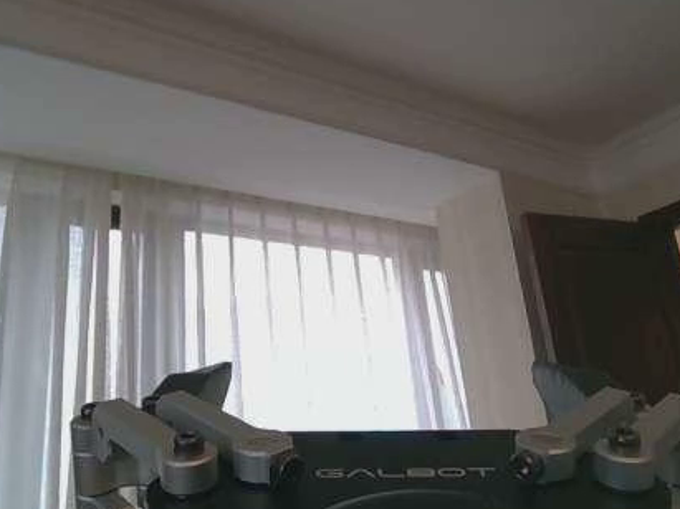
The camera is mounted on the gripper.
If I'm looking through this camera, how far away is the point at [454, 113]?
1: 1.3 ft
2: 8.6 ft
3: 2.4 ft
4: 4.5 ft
2: 8.6 ft
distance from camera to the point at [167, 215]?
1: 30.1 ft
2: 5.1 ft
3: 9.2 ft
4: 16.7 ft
3: 9.2 ft
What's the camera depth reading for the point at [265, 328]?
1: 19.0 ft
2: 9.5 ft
2: 9.5 ft
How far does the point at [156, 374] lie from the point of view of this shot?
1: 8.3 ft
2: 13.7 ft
1: 8.3 ft
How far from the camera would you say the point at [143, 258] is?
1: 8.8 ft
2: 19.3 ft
1: 8.8 ft
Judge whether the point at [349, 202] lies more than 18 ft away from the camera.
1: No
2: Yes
1: No
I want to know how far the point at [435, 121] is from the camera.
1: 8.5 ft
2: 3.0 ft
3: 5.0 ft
1: 8.5 ft
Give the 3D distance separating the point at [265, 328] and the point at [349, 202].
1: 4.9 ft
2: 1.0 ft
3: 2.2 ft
3: 2.2 ft
